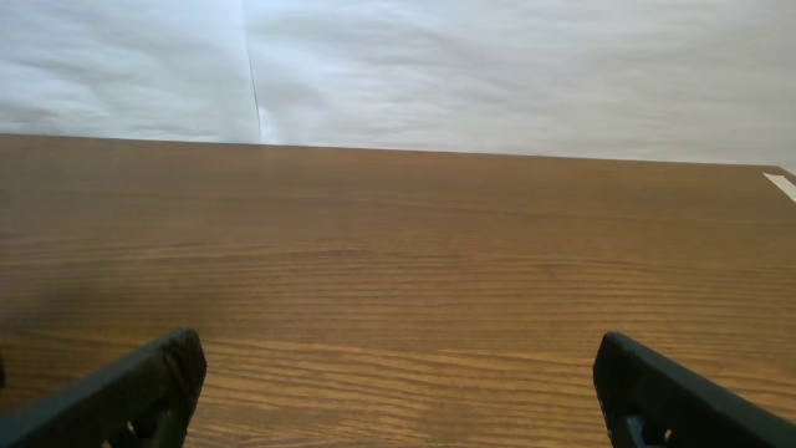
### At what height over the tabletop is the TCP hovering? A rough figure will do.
169 millimetres

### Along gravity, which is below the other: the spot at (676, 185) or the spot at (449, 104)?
the spot at (676, 185)

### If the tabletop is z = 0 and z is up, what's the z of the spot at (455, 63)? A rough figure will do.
129 millimetres

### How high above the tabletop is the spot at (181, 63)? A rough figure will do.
116 millimetres

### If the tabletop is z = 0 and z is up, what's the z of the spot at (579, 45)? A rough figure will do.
159 millimetres

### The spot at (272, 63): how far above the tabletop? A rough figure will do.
120 millimetres

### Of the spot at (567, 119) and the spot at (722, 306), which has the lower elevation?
the spot at (722, 306)

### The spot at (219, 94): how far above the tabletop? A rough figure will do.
74 millimetres

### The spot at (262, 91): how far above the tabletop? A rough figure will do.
81 millimetres

